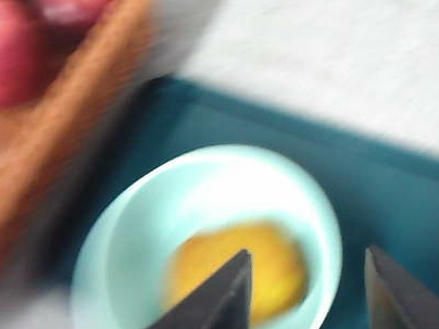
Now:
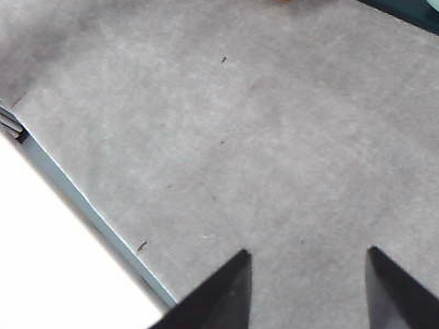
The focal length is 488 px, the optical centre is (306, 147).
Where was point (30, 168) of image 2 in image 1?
out of view
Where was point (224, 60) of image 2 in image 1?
out of view
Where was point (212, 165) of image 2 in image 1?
out of view
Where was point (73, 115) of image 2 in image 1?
out of view
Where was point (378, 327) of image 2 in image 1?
on the gripper
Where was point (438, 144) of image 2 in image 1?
out of view
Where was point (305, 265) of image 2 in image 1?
out of view
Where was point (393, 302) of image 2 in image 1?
on the gripper
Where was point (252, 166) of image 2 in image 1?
out of view
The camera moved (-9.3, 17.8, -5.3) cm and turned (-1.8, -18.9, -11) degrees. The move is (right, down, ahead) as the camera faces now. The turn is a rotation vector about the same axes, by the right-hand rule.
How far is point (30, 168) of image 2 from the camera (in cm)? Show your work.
Same point in image 1: out of view, so can't triangulate
Estimated depth ≈ 40.9 cm
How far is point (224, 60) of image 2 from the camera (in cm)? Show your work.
Same point in image 1: out of view, so can't triangulate
Estimated depth ≈ 39.7 cm
